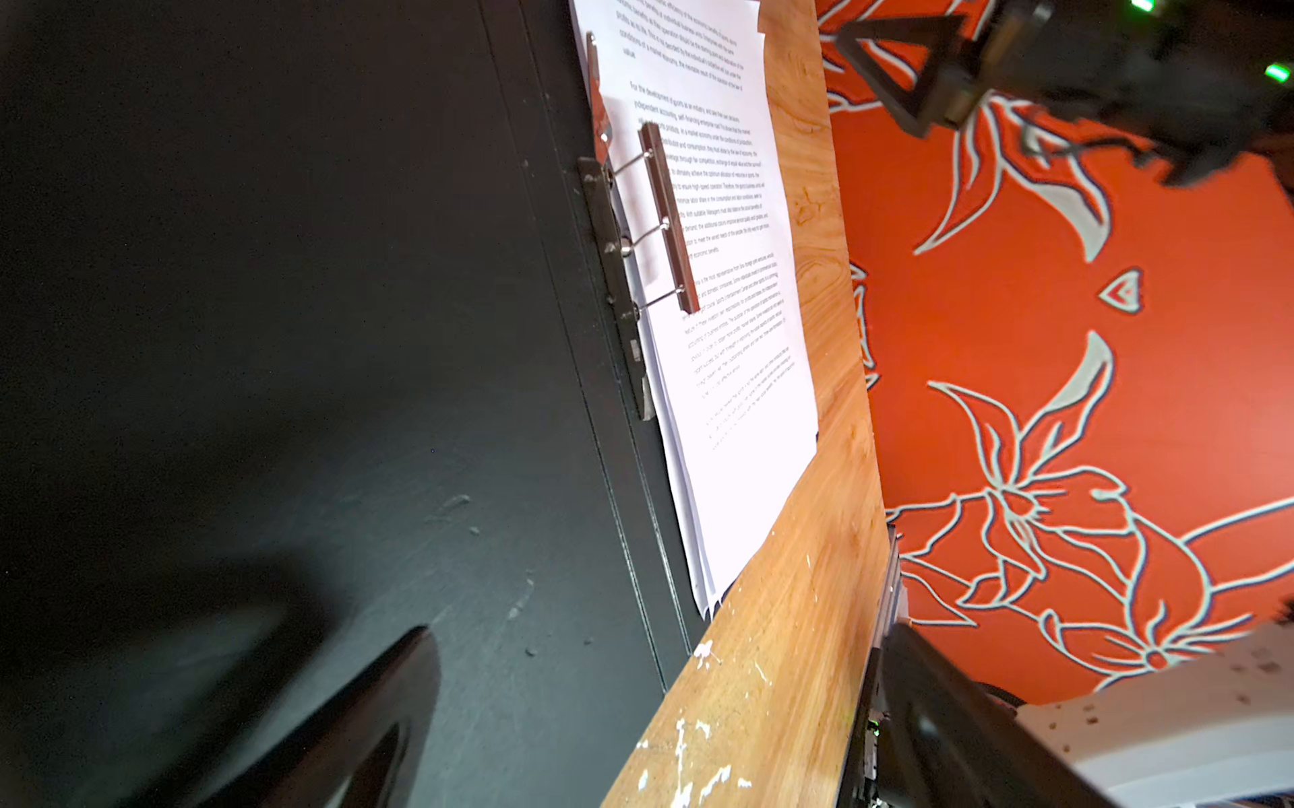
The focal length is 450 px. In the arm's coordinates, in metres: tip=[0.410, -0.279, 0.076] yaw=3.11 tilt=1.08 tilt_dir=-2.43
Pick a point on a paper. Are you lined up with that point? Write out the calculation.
Paper: pixel (680, 54)
Spot straight below the gripper: (485, 605)
Gap right in the picture: about 0.091 m
Gap up in the picture: about 0.233 m
Picture right, in the arm's axes = (cos(yaw), sin(yaw)) = (cos(3.11), sin(3.11)) = (-1.000, 0.032)
Picture up, in the arm's axes = (-sin(yaw), cos(yaw)) = (-0.032, -1.000)
Move = gap right * picture right + gap up * picture up = 0.091 * (-1.000, 0.032) + 0.233 * (-0.032, -1.000) = (-0.098, -0.230) m
New position = tip + move = (0.410, -0.279) + (-0.098, -0.230) = (0.312, -0.509) m
Distance to move = sqrt((-0.098)^2 + (-0.230)^2) = 0.250 m
Lined up (within 0.02 m)? 0.250 >= 0.02, so no
